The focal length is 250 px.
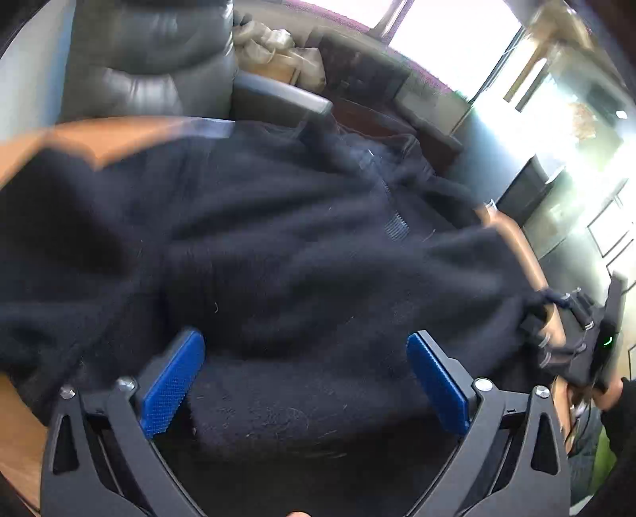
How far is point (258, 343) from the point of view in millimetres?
129

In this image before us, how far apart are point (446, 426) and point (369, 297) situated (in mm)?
93

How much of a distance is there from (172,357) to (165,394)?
0.054 ft

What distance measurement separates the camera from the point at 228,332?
128 mm

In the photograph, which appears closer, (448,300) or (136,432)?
(136,432)

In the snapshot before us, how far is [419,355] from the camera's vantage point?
0.321ft

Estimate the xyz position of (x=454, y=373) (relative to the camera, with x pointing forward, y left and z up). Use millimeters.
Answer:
(73, -52, -40)

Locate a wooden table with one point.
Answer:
(16, 418)

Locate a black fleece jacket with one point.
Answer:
(278, 247)

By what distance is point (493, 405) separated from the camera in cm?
5.1

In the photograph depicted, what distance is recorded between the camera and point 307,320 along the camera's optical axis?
13.6 cm

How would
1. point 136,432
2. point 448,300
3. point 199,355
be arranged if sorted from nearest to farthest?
point 136,432, point 199,355, point 448,300

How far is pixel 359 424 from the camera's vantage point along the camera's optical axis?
0.107 meters

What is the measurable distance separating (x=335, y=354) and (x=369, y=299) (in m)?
0.041

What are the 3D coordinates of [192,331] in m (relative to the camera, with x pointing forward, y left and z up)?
(0.099, 0.055, -0.030)

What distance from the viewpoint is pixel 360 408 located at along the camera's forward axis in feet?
0.367

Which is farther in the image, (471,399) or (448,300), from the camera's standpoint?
(448,300)

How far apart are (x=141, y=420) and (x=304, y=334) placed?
0.319ft

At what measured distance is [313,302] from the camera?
0.463 feet

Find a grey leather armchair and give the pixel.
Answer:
(151, 60)
